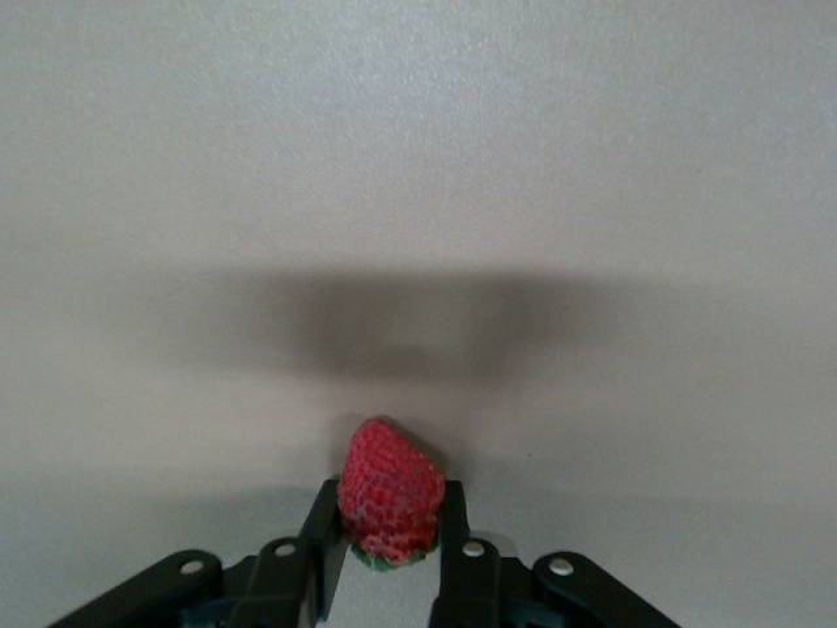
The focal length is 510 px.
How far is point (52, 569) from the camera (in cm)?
16.4
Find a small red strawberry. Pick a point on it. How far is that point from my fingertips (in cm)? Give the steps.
Where the fingertips would meet: at (390, 511), depth ≈ 16.4 cm
Small red strawberry: at (390, 489), depth ≈ 13.3 cm
Forward = object depth - fingertip depth = 13.3 - 16.4 = -3.1 cm
Right of the fingertips ≈ 0.2 cm
Down from the fingertips ≈ -1.8 cm
Straight-line distance = √(forward² + right² + down²) = √((-3.1)² + 0.2² + (-1.8)²) = 3.6 cm
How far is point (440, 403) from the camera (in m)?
0.147
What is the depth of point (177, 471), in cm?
15.4
